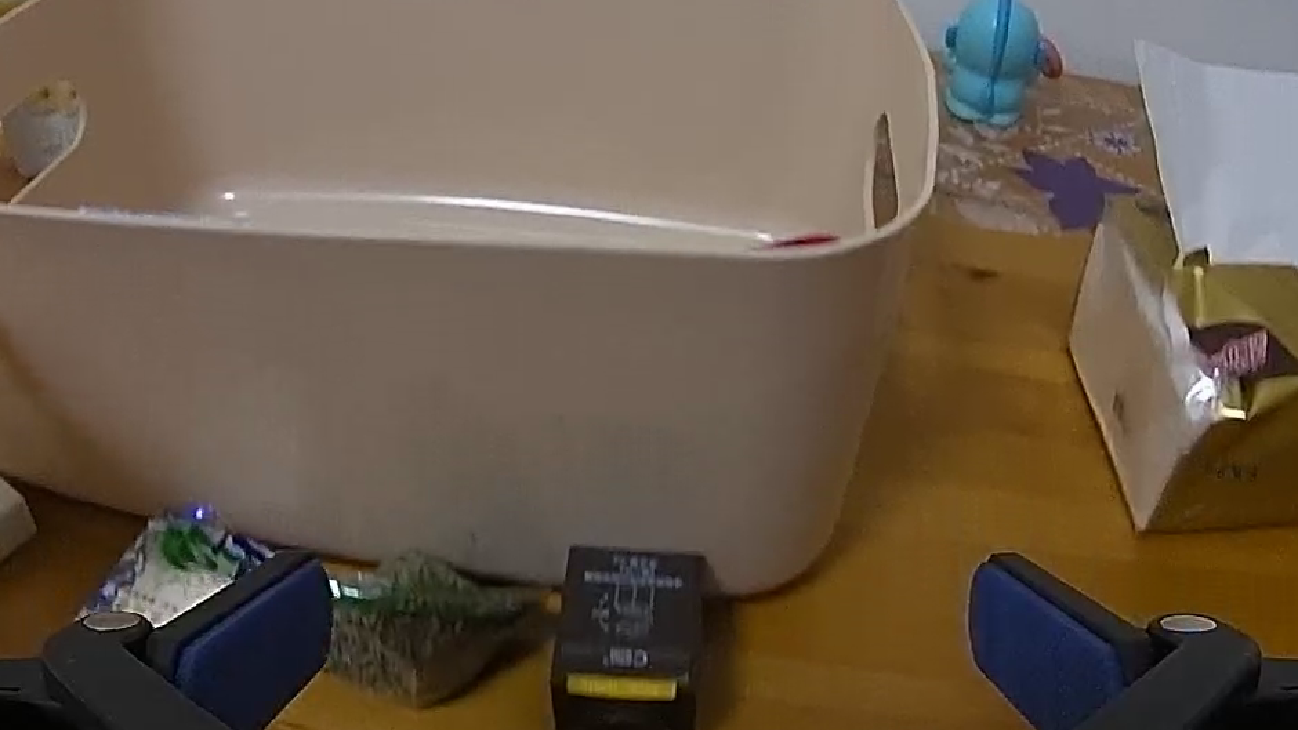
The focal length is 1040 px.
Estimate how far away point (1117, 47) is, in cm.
56.2
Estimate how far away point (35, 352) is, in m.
0.224
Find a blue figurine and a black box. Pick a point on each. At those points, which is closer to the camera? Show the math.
Blue figurine: pixel (1000, 48), depth: about 47.4 cm
Black box: pixel (631, 609), depth: about 22.8 cm
Compare the depths: 22.8 < 47.4
Answer: black box
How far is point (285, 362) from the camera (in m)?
0.210
